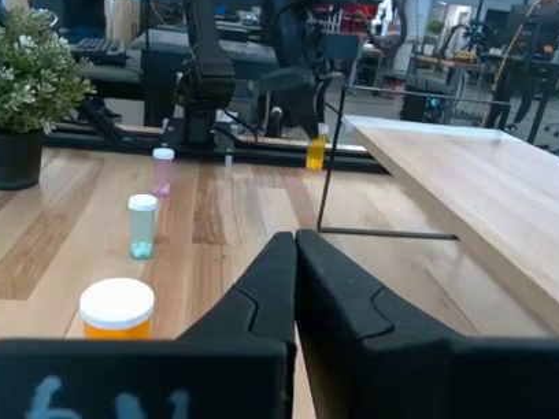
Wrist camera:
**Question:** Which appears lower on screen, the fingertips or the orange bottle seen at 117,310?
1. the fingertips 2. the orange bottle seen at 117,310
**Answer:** 2

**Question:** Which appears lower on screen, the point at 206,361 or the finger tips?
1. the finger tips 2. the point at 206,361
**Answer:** 2

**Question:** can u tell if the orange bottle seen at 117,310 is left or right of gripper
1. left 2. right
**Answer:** 1

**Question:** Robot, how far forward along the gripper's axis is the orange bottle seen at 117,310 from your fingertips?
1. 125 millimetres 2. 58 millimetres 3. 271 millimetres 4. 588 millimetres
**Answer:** 1

